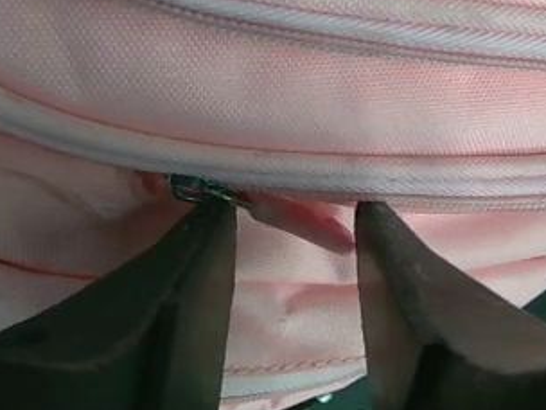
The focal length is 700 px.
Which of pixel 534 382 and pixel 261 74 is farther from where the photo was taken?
pixel 261 74

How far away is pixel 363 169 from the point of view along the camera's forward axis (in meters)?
0.12

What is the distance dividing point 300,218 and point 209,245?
3.0cm

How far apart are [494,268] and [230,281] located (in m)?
0.07

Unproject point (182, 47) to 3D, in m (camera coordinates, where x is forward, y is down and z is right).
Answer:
(0.101, -0.023, -0.013)

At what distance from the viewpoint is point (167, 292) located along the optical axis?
0.305ft

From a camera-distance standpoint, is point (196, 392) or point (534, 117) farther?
point (534, 117)

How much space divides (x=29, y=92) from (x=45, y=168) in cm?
2.4

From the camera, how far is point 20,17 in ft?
0.32

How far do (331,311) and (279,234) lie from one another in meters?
0.03

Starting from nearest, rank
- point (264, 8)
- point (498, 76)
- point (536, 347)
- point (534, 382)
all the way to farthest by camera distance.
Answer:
point (534, 382) < point (536, 347) < point (264, 8) < point (498, 76)

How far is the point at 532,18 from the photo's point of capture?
10.4 cm

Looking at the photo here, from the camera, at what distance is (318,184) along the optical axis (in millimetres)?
118

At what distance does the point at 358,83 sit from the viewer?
0.11 meters

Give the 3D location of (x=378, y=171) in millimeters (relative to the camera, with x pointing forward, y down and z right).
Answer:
(119, -6, 18)

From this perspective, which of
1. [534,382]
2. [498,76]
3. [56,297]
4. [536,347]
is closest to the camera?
[534,382]

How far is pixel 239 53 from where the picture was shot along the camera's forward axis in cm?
10.3

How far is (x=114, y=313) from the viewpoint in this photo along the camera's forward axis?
0.09 meters

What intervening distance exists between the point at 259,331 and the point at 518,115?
0.08 meters

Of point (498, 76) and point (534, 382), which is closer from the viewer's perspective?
point (534, 382)

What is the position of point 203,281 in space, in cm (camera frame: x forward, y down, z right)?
(10.4, 1.1, -1.0)

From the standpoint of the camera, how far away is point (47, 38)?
100 mm

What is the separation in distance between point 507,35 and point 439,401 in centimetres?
6.4
